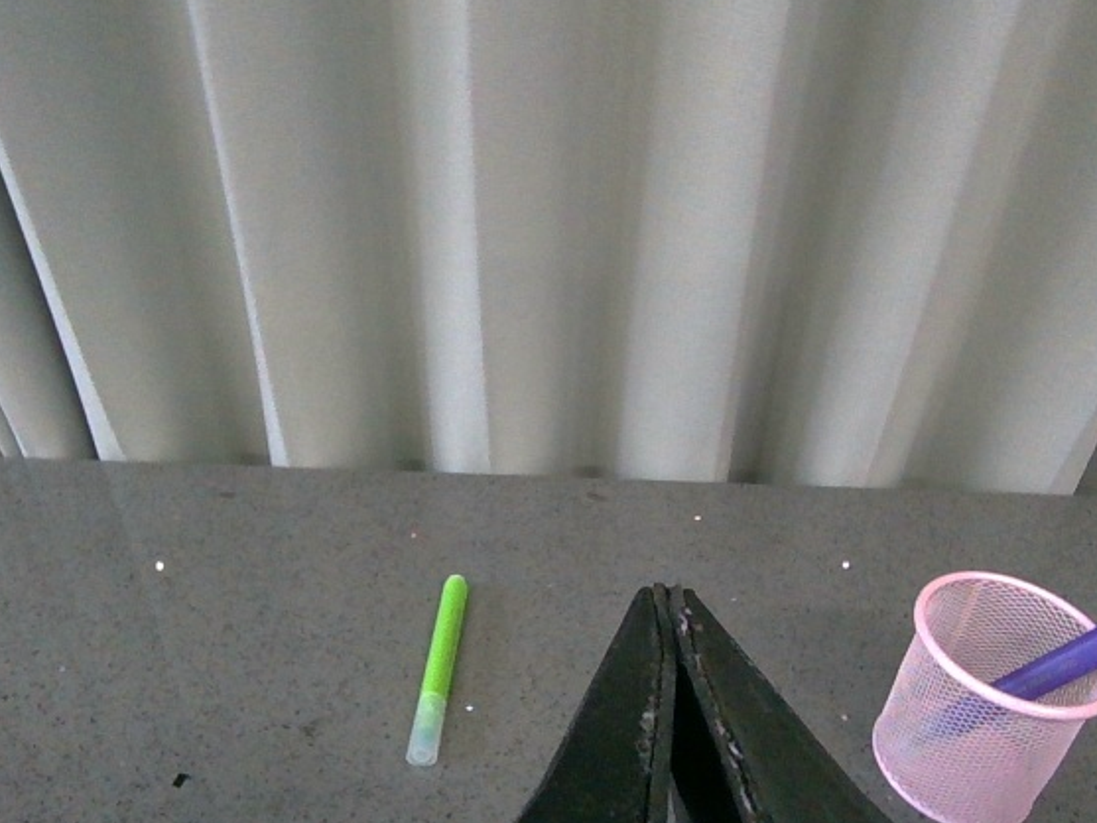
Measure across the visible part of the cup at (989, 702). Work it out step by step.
Real size ≈ 12.5 cm
Edges: (932, 818), (1046, 591)
Size in pixels = √((1046 - 932)² + (818 - 591)²) = 254 px
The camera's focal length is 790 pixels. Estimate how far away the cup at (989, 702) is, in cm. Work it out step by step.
Depth = focal length · real size / size in pixels = 790 · 12.5 / 254 = 38.9 cm
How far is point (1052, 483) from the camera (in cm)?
64.5
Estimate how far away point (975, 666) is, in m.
0.421
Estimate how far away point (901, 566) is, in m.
0.561
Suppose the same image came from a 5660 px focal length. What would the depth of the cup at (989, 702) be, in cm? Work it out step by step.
Depth = focal length · real size / size in pixels = 5660 · 12.5 / 254 = 278.5 cm
